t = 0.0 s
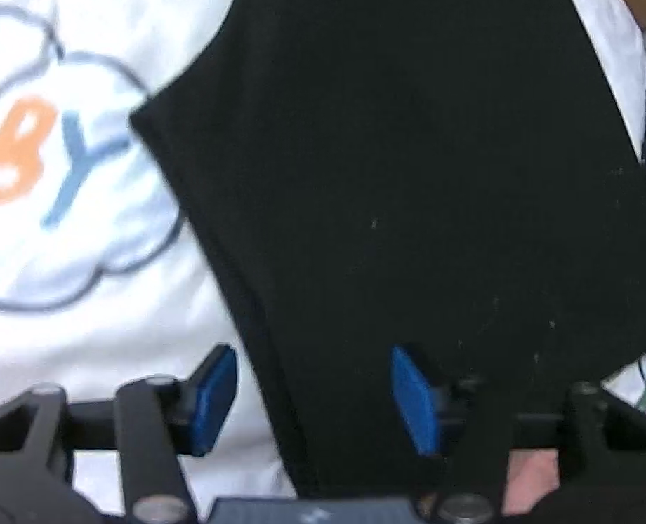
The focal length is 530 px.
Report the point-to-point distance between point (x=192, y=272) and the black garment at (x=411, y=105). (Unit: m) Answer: Close to 0.148 meters.
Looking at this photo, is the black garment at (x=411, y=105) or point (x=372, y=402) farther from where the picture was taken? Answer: The black garment at (x=411, y=105) is more distant.
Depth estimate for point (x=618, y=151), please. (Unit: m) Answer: Its depth is about 0.333 meters.
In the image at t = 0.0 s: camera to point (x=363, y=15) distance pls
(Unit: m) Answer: The camera is 0.255 meters from point (x=363, y=15).
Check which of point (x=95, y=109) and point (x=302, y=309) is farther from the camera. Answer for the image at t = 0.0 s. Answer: Point (x=302, y=309) is the more distant one.
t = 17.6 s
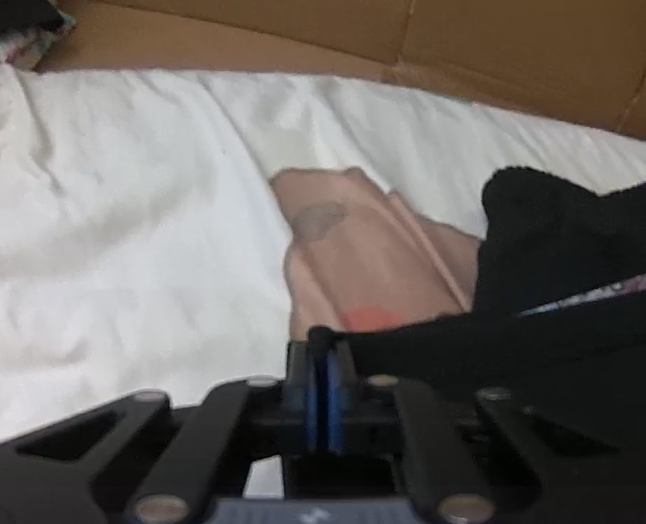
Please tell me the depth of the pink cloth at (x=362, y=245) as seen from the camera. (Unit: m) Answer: The depth is 0.224 meters.
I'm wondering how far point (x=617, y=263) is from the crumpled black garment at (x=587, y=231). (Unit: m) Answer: Around 0.025 meters, point to point.
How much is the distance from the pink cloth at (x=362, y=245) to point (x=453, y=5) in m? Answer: Around 0.298 meters.
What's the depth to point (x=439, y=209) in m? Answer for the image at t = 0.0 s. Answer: I'd estimate 0.266 meters.
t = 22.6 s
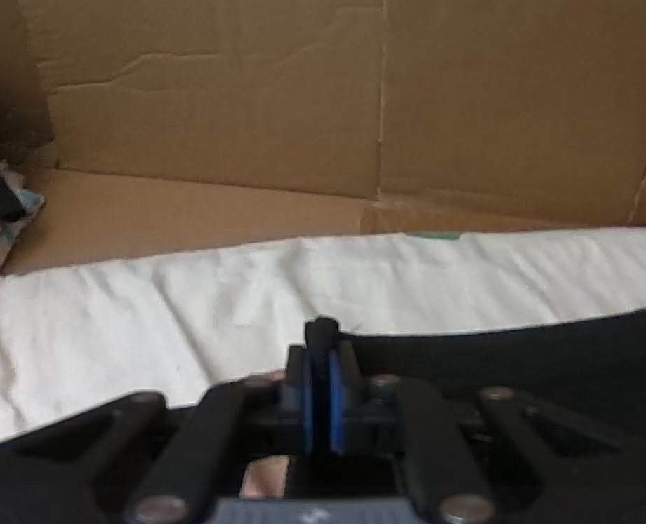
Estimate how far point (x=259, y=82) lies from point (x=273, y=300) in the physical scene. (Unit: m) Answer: Approximately 0.205 meters.
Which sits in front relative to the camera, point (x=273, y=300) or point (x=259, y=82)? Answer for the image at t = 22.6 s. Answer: The nearer one is point (x=273, y=300).
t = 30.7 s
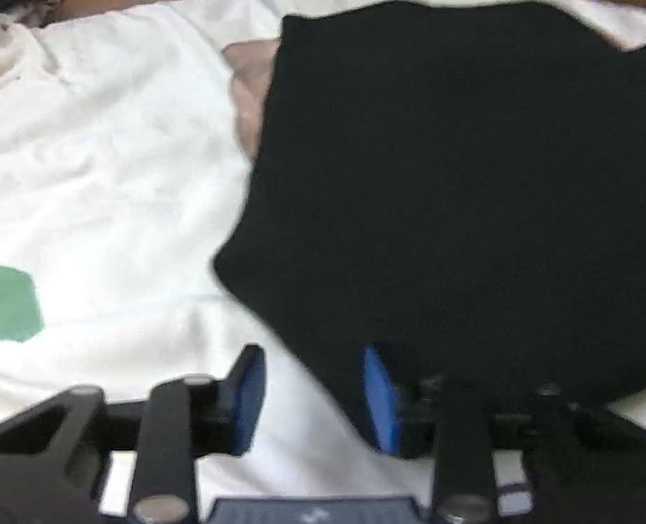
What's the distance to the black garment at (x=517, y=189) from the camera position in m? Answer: Approximately 0.223 meters.
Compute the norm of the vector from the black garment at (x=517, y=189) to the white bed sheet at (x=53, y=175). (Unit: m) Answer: roughly 0.223 meters
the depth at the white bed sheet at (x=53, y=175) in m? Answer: The depth is 0.233 meters.
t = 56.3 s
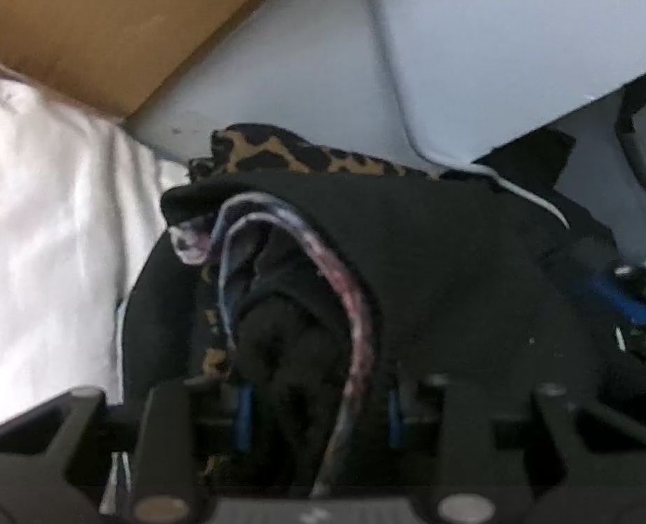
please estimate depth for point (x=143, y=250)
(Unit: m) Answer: 0.219 meters, roughly.
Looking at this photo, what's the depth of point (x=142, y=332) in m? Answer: Around 0.190 meters.
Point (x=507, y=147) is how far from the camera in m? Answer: The depth is 0.454 meters.
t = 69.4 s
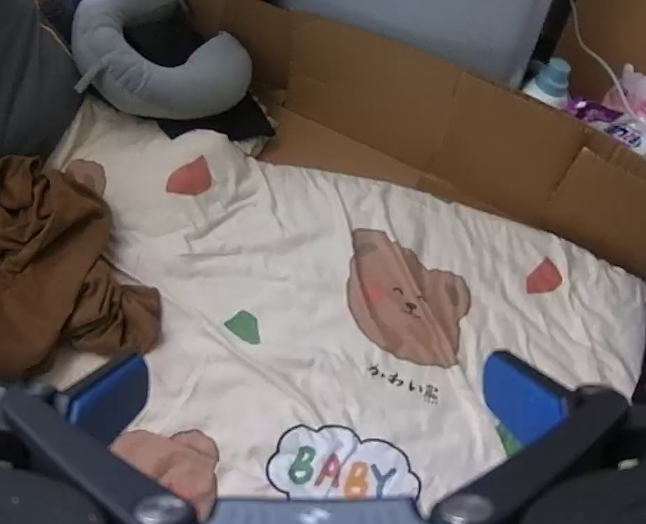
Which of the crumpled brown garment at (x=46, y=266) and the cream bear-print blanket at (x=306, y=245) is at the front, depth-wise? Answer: Going with the crumpled brown garment.
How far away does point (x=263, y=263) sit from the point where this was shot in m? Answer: It's 0.655 meters away.
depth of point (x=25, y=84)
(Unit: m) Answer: 0.562 meters.
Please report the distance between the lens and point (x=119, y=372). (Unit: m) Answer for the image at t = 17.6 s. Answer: It's about 0.165 meters away.
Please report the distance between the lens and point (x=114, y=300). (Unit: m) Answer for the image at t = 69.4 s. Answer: I'd say 0.560 meters.
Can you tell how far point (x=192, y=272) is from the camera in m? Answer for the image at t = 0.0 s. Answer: 0.196 meters from the camera.
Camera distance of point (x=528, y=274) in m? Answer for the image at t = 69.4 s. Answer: It's roughly 0.691 meters from the lens.
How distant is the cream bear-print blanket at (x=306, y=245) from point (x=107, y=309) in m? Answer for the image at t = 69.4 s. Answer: It's about 0.267 meters.
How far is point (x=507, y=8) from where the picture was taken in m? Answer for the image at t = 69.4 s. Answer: I'd estimate 0.603 meters.
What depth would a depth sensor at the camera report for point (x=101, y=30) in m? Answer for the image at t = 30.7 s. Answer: The depth is 0.305 meters.
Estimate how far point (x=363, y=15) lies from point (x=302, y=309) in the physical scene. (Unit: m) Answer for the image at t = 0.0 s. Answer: 0.158 meters
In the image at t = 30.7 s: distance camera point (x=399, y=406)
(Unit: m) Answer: Its depth is about 0.099 meters.
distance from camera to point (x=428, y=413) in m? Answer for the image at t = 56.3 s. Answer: Close to 0.097 meters.
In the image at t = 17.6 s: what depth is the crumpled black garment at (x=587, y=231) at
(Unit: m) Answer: About 0.260 meters.
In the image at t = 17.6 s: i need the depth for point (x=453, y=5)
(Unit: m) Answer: About 0.406 meters from the camera.
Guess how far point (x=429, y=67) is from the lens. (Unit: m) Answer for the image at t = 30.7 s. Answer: 0.274 meters from the camera.
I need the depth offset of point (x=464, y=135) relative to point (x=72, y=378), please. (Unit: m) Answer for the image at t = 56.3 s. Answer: 0.122 meters.
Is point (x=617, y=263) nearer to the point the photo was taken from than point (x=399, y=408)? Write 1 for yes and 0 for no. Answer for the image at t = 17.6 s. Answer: 0
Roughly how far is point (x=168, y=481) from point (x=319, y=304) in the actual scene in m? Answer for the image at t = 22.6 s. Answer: They're about 0.188 meters apart.
